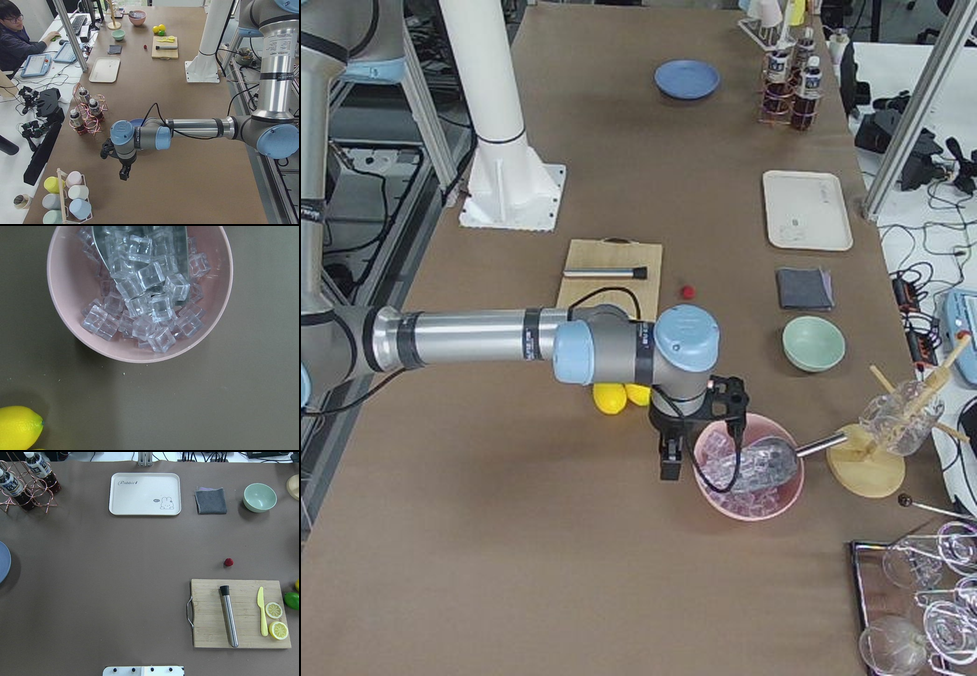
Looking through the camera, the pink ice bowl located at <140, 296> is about 250mm away.
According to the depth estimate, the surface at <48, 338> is 329mm from the camera.
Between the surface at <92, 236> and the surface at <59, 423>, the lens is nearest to the surface at <92, 236>.
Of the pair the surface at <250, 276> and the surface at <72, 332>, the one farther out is the surface at <250, 276>.
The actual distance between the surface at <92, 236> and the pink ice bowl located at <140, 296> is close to 83mm.
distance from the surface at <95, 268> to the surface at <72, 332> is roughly 113mm
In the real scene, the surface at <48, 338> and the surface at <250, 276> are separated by 325mm, point to point.
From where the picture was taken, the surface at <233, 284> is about 336mm away.
